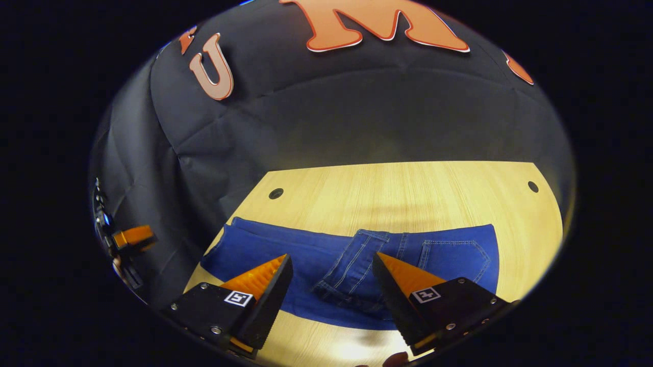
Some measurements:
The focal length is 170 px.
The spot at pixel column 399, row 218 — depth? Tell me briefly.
33.6 cm, roughly.

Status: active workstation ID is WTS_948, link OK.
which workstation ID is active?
The active workstation ID is WTS_948.

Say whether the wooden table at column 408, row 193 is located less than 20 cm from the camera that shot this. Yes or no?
no

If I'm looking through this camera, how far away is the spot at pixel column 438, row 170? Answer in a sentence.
The depth is 39.0 cm.

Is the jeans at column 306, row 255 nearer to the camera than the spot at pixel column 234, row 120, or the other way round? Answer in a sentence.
The jeans at column 306, row 255 are closer.

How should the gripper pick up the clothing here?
Pinch the waistband or a thick seam, then lift slowly.

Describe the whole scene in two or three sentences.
A pair of dark blue denim jeans lies on a light wood-grain table with round dark holes near its far corners. Two black gripper fingers with orange tips and square markers reach in from the bottom. Behind the table hangs a creased dark backdrop with large orange letters, including a U and an M.

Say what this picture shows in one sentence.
A fisheye view from a gripper camera shows blue jeans laid on a light wood table, with two orange-tipped fingers in the foreground.

